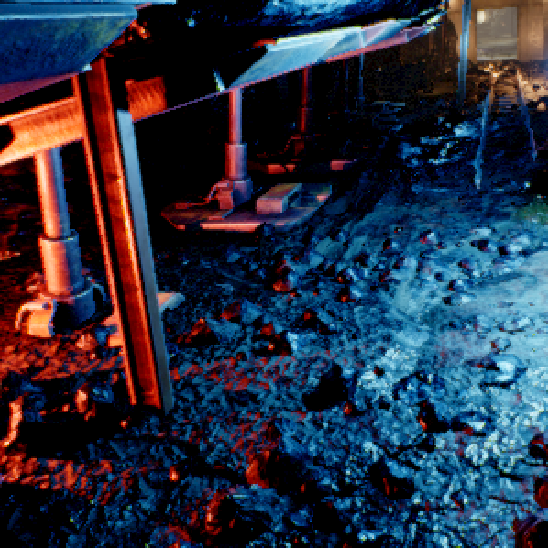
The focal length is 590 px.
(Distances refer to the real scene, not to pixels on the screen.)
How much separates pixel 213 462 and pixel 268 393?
0.62 m

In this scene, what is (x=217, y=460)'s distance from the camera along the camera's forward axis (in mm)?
3314

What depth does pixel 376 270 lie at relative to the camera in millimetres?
5620

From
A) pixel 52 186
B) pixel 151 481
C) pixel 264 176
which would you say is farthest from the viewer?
pixel 264 176

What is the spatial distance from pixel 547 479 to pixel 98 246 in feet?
17.5

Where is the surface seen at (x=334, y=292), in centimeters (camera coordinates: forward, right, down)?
(520, 56, 16)

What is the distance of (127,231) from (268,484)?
4.92ft

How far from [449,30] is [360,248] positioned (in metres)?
22.0

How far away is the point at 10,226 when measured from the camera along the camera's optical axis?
22.8 feet

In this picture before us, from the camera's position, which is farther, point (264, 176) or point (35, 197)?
point (264, 176)

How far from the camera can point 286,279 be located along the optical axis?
527 centimetres

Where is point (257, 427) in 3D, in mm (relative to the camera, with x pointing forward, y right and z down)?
(3487, -75, 889)

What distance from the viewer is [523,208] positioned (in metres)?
6.84

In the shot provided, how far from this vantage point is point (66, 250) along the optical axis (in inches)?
187

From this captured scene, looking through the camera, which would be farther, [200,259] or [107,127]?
[200,259]

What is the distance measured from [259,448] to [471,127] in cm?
1003

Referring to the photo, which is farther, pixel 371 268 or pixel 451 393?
pixel 371 268

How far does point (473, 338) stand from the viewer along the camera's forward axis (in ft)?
13.6

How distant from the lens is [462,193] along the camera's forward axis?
7.59 m

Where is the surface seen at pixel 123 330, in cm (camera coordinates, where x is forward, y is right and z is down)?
(350, -82, 31)

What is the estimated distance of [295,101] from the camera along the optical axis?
1469 centimetres

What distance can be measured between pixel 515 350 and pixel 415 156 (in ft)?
22.2

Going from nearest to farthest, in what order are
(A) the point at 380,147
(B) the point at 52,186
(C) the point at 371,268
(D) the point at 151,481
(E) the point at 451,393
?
1. (D) the point at 151,481
2. (E) the point at 451,393
3. (B) the point at 52,186
4. (C) the point at 371,268
5. (A) the point at 380,147
